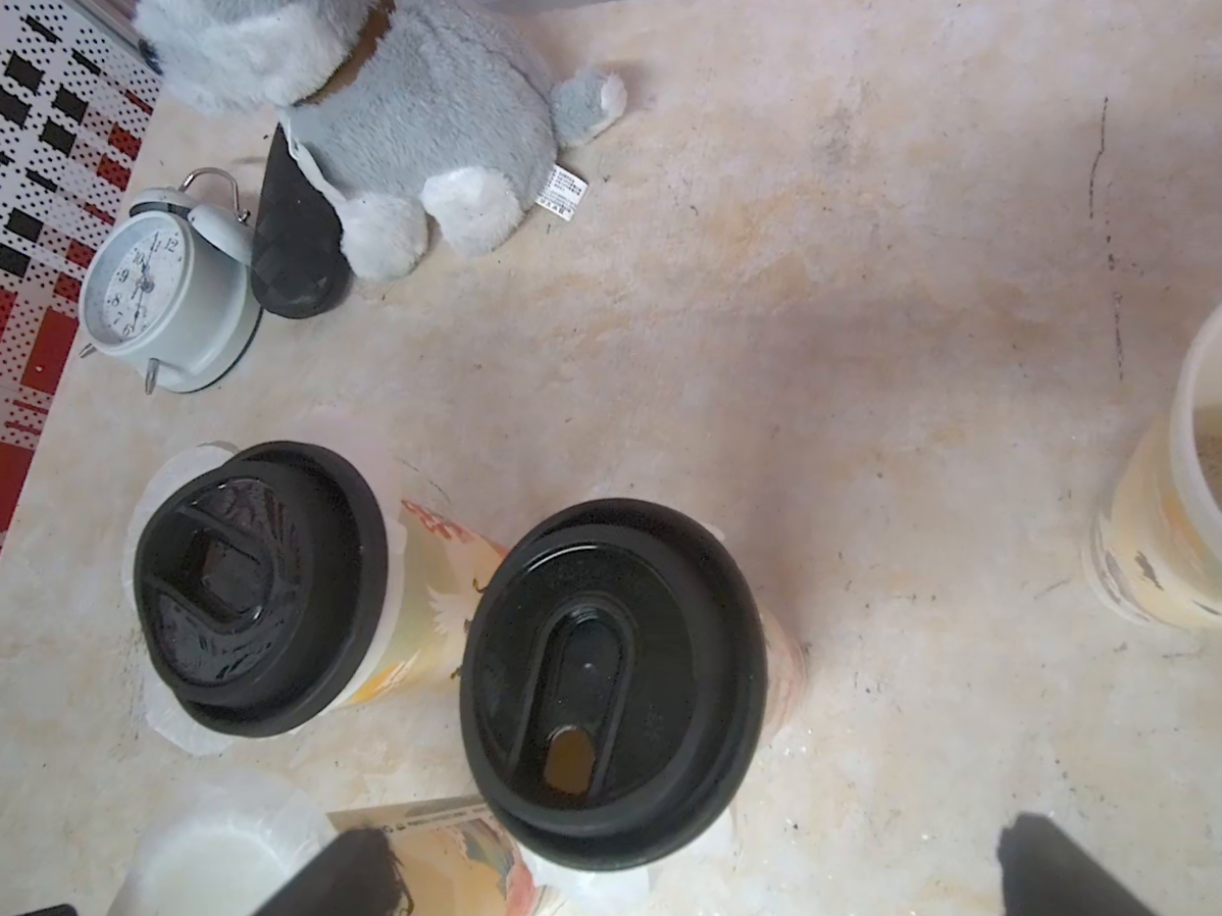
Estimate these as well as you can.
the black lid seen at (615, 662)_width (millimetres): 78
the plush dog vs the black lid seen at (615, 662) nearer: black lid
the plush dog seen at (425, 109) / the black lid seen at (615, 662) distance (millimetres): 337
